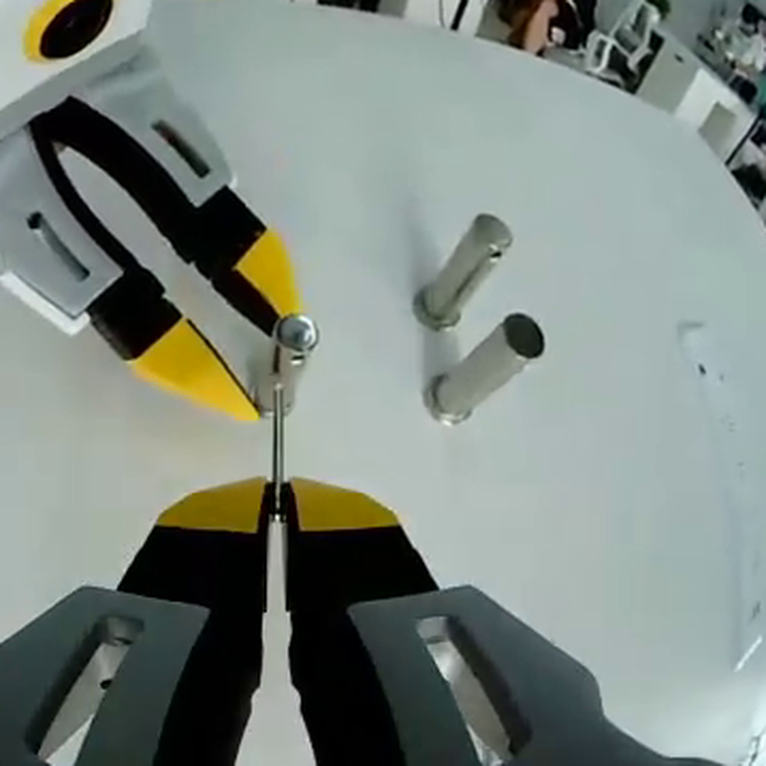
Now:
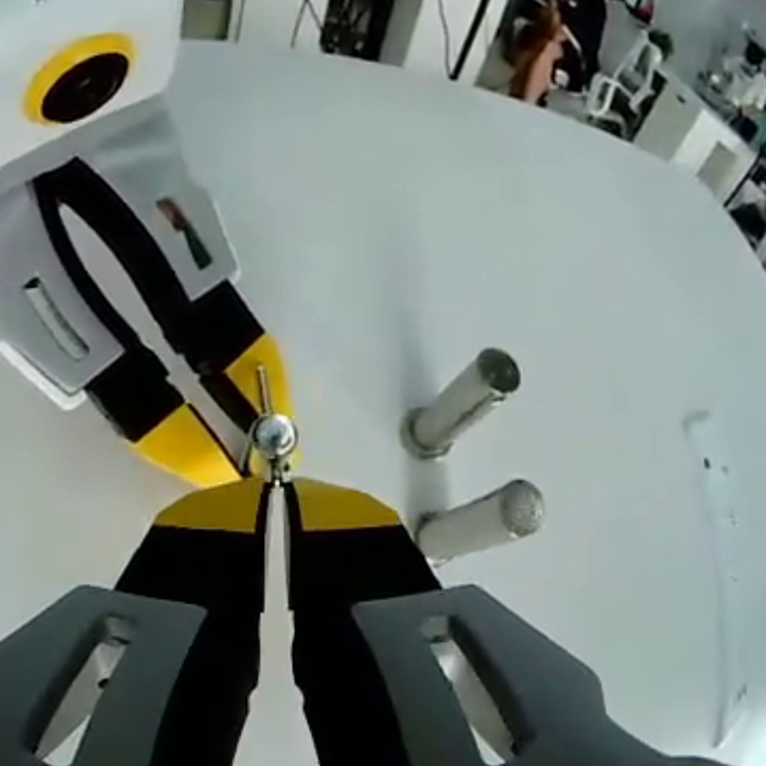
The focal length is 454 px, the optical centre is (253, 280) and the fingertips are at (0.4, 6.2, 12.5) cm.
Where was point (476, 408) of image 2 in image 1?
[476, 269]
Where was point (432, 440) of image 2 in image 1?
[441, 310]
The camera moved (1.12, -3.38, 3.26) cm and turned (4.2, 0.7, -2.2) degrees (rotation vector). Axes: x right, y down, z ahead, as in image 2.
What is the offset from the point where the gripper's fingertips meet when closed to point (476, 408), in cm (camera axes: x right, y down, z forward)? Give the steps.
Match in image 1: (476, 269)
Lens distortion: too large to triangulate
Depth ≈ 14.7 cm
Right of the camera ≈ 8.1 cm
Down from the camera ≈ 4.7 cm
Offset = (right, down, depth) − fingertips = (8.1, 4.7, 14.7) − (0.4, 6.2, 12.5) = (7.7, -1.5, 2.2) cm
Between the fingers? no
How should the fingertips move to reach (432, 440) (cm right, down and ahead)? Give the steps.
Match in image 1: (441, 310)
Lens distortion: too large to triangulate
Depth ≈ 17.3 cm
Right of the camera ≈ 7.5 cm
Down from the camera ≈ 6.8 cm
Offset = (right, down, depth) − fingertips = (7.5, 6.8, 17.3) − (0.4, 6.2, 12.5) = (7.1, 0.6, 4.8) cm
Between the fingers? no
